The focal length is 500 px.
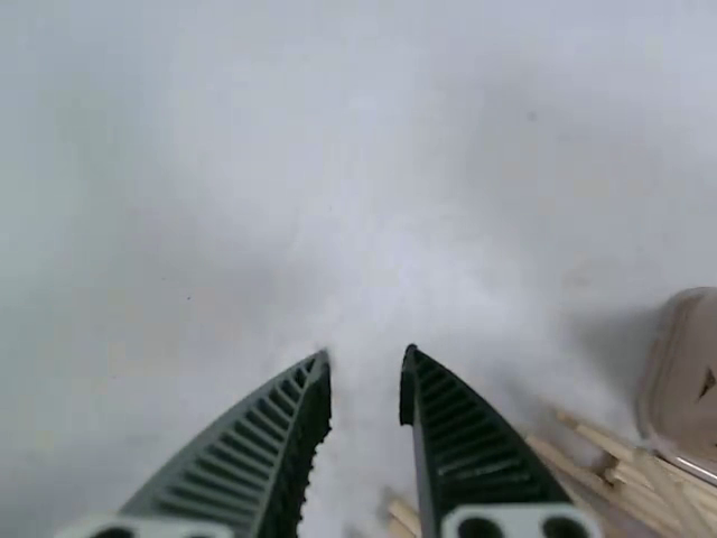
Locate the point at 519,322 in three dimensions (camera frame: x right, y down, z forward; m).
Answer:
(0.064, 0.021, 0.202)

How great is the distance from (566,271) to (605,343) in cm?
3.2

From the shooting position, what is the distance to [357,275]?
0.205 meters

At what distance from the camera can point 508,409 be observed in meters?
0.193

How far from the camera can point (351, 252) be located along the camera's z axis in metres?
0.208

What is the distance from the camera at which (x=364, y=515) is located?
18.1 cm

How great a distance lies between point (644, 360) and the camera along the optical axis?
19.9 cm

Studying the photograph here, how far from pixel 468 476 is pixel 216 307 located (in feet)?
0.451

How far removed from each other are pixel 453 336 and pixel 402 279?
3.0 cm

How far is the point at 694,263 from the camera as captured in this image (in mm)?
211

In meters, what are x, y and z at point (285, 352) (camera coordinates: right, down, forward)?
(-0.029, 0.033, 0.196)

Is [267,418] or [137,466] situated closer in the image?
[267,418]

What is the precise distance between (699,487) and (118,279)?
0.232 meters

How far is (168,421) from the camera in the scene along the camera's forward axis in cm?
18.8

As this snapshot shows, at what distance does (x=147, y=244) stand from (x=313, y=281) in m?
0.069

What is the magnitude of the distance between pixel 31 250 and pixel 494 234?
189mm

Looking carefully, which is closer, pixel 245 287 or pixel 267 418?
pixel 267 418

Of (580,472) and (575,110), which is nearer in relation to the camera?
(580,472)

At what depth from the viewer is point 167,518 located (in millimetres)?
79

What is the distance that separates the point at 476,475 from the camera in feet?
0.286

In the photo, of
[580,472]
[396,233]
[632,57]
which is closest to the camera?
[580,472]

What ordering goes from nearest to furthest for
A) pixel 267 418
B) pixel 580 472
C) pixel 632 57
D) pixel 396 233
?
1. pixel 267 418
2. pixel 580 472
3. pixel 396 233
4. pixel 632 57

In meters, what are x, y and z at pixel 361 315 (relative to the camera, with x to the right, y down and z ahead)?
(0.001, 0.019, 0.201)
